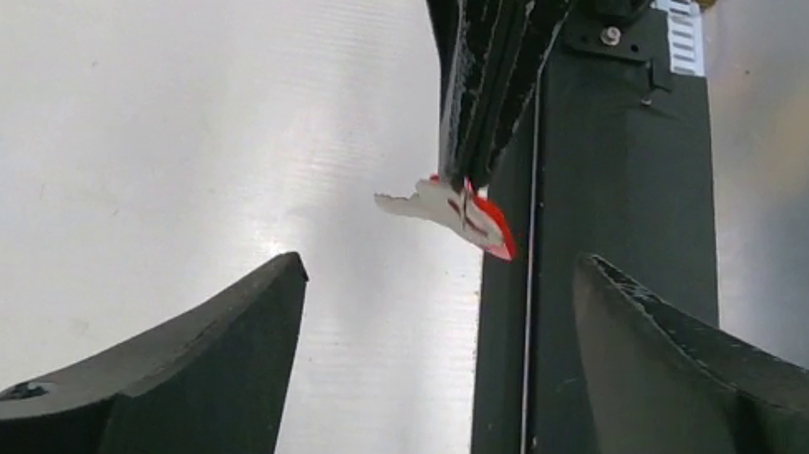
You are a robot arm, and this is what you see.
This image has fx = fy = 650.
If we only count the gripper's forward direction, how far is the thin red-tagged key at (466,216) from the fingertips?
1.5 cm
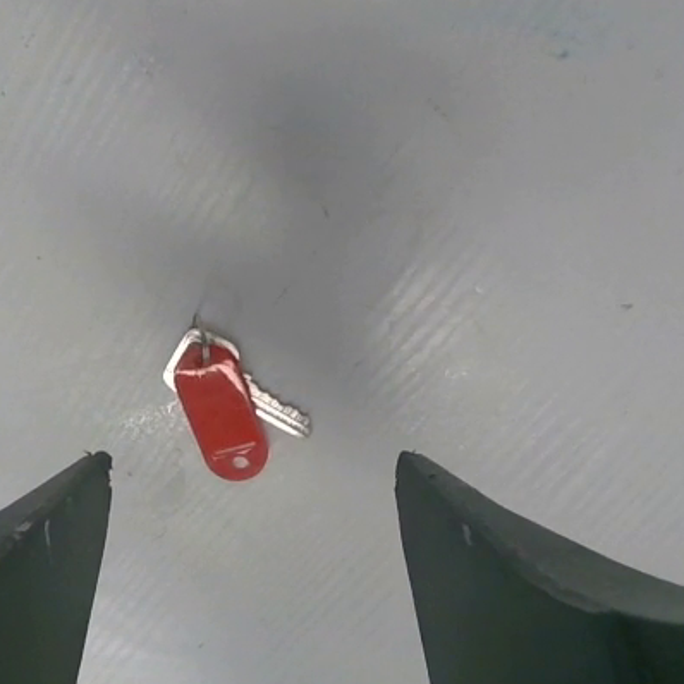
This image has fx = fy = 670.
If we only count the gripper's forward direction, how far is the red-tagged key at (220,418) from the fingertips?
5.1 cm
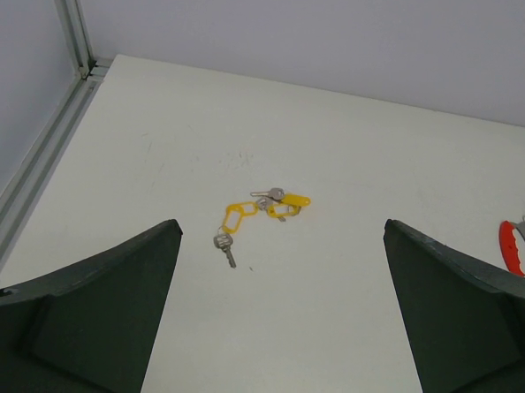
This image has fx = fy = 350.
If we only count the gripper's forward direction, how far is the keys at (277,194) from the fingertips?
25.4 cm
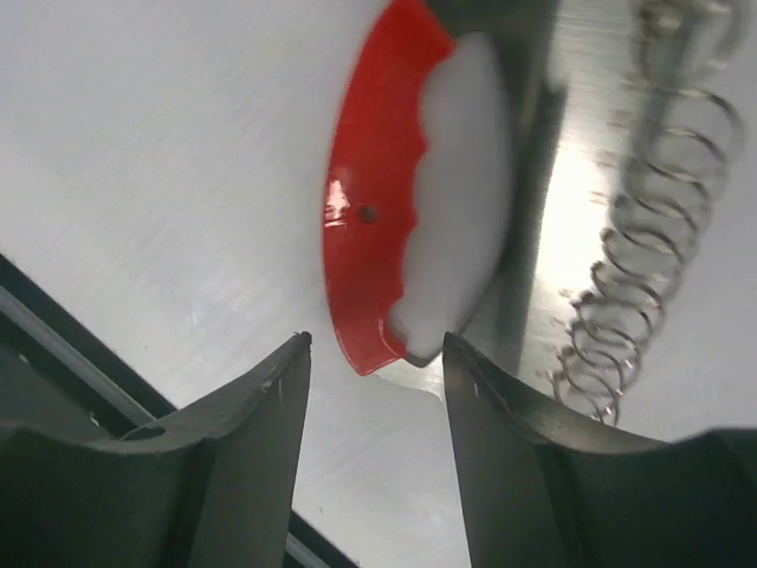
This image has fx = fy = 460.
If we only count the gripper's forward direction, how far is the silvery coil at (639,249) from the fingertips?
1.4 cm
